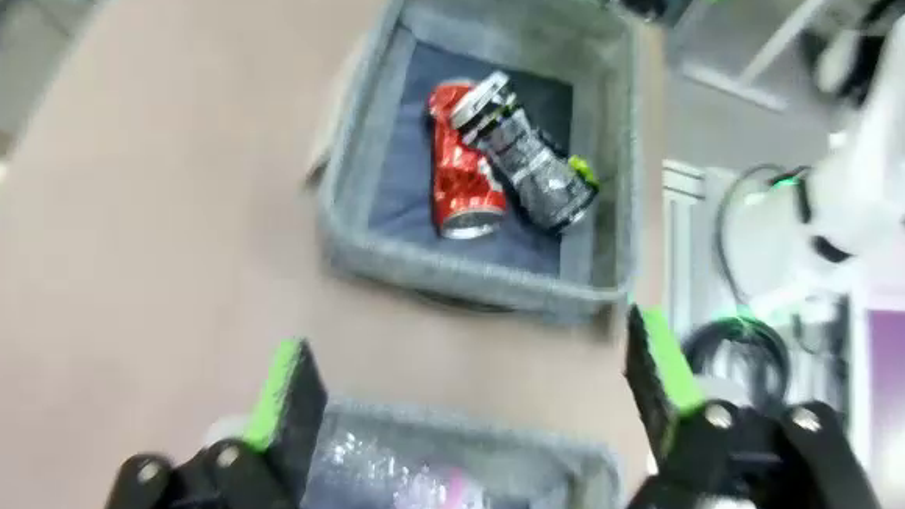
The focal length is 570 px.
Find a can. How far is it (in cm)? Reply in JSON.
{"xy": [468, 199], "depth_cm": 42.4}
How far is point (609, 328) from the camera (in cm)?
44.4
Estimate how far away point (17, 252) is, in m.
0.369
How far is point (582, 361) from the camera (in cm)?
42.8
